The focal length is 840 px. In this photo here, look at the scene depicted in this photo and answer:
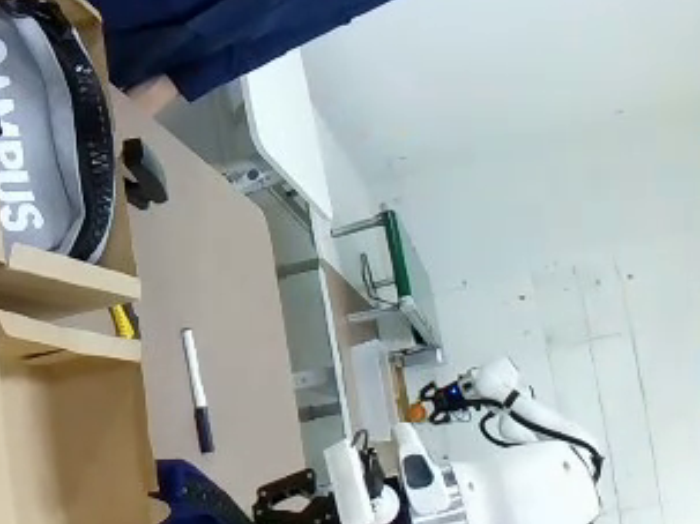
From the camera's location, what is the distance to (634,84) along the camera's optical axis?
3358mm

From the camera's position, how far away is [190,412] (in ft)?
2.81

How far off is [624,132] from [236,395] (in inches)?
120.92

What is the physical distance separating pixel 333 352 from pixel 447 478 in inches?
60.52

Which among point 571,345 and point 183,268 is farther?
point 571,345

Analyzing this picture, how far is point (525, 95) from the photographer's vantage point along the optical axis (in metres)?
3.39

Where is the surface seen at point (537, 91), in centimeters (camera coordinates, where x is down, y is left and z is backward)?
(-70.6, -77.8, -336.5)

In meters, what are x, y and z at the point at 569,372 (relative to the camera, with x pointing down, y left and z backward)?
(0.444, -0.929, -3.428)

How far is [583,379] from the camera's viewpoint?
340.3 cm

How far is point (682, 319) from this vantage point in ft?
11.04

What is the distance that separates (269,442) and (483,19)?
222.6 centimetres

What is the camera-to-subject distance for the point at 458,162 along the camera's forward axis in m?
3.79

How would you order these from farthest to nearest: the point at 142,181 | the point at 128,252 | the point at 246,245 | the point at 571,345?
the point at 571,345 → the point at 246,245 → the point at 142,181 → the point at 128,252

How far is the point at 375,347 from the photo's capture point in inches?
101.27

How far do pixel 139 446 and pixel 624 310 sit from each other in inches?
124.20

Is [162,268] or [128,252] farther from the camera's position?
[162,268]

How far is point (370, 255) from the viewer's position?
256.0 centimetres

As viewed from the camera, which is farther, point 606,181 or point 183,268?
point 606,181

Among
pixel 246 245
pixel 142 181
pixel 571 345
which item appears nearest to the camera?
pixel 142 181

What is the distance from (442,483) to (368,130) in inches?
112.44

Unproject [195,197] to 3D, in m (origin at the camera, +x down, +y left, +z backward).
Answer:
(-0.082, 0.190, -1.030)

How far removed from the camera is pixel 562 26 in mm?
2999

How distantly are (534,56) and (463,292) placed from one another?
1068mm
